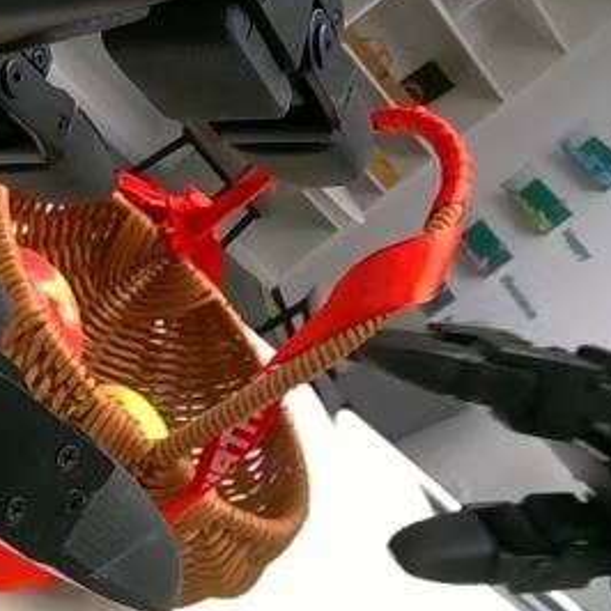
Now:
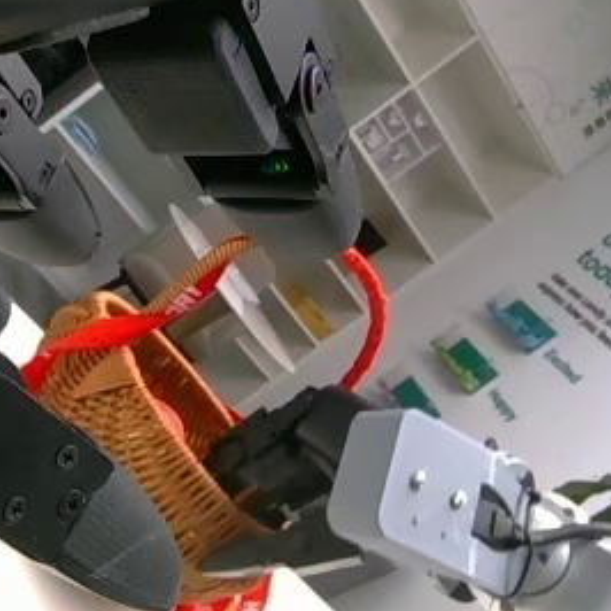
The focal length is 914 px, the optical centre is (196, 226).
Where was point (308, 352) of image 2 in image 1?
[377, 200]
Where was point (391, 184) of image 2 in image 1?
[458, 23]
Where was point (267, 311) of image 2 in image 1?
hidden
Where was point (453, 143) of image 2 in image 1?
out of view
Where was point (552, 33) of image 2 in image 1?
out of view
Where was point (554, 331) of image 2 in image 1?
out of view
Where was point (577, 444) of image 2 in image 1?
out of view
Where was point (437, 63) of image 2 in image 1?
out of view
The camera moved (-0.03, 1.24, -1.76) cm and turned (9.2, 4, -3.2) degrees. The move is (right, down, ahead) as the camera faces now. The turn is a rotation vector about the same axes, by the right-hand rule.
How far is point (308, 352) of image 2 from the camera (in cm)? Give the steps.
In image 1: (377, 200)
Lens distortion: small
Without the rotation = (377, 200) rotated by (-9.2, -4, 3.2) degrees = (310, 355)
Shift in y = 355 - 352 = 3 px, too small to triangulate
Depth ≈ 435.5 cm
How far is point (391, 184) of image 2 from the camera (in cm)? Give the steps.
In image 1: (458, 23)
Lens distortion: small
Without the rotation = (458, 23) rotated by (-9.2, -4, 3.2) degrees = (392, 188)
Shift in y = 188 - 184 = 4 px, too small to triangulate
Depth ≈ 423.7 cm
